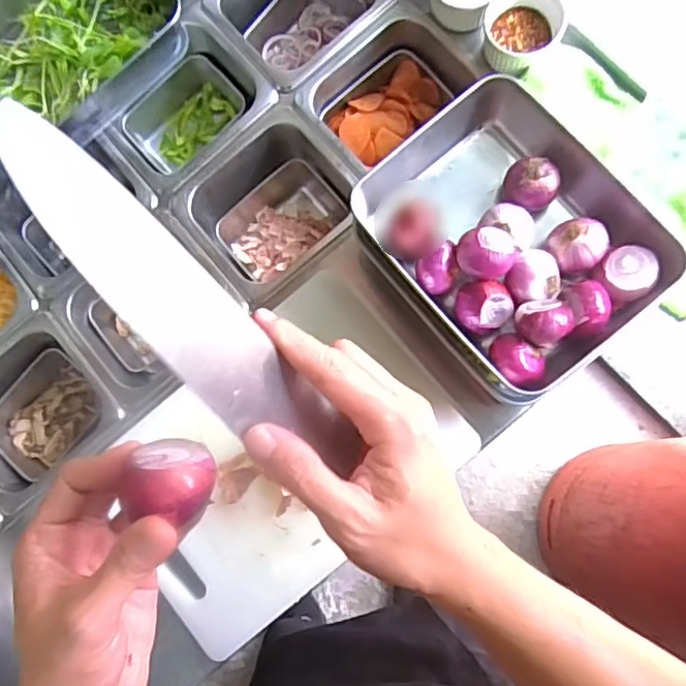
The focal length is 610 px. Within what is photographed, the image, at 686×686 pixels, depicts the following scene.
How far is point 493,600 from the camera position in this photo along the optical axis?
30.5cm

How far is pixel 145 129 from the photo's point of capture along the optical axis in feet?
2.641

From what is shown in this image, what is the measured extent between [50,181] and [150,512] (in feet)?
0.483

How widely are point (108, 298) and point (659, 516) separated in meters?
0.808

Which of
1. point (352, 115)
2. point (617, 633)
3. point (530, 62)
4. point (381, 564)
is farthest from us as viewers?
point (352, 115)

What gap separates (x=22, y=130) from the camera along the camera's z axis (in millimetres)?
207

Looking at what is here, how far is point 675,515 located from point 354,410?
25.66 inches

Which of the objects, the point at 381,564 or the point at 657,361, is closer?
the point at 381,564

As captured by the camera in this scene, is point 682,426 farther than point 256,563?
Yes

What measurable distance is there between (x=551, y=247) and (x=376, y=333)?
0.184m

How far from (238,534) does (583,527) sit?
28.85 inches

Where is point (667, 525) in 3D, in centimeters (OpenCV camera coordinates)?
(40.8, 23.1, 78.3)

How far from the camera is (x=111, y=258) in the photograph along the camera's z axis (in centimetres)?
23.2

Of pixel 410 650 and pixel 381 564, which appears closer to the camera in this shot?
pixel 381 564

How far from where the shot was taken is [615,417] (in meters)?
1.392

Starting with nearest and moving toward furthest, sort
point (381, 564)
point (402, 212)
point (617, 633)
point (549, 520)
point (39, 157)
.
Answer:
1. point (39, 157)
2. point (381, 564)
3. point (617, 633)
4. point (402, 212)
5. point (549, 520)

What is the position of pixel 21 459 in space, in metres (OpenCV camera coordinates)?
(-0.389, 0.140, 0.699)

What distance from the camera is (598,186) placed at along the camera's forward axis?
58.9 cm

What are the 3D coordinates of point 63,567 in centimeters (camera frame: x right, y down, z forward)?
(-14.5, 11.6, 29.7)

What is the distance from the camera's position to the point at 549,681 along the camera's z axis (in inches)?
12.05

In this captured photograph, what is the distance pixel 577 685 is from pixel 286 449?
0.188 m

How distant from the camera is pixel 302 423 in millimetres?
318

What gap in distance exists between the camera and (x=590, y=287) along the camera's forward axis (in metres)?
0.553
